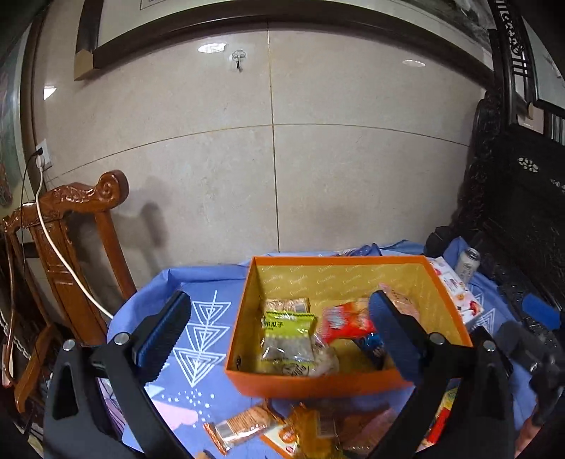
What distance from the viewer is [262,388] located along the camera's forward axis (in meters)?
0.222

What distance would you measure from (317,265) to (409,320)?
30.5cm

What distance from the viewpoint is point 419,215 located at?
49.0cm

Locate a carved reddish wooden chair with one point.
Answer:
[71, 247]

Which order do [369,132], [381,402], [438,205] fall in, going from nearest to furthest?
[381,402]
[369,132]
[438,205]

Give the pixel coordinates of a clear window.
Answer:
(287, 338)

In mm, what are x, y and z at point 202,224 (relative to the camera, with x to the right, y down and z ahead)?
(-172, -19, 465)

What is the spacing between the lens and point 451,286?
0.315 meters

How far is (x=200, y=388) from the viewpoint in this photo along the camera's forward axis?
0.269 metres

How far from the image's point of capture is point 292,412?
0.232 metres

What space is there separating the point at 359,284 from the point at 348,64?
1.419 ft

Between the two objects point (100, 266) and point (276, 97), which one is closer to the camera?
point (276, 97)

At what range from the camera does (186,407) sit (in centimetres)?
23.5

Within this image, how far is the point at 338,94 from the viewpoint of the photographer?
0.339m

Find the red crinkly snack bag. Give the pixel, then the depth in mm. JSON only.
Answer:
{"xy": [344, 321], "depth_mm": 328}

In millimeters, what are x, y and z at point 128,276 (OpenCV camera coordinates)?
(-295, 86, 342)

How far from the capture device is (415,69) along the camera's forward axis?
0.298 metres

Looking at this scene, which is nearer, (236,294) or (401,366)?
(401,366)

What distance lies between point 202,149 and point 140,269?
39.0cm

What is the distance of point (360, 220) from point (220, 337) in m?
0.394
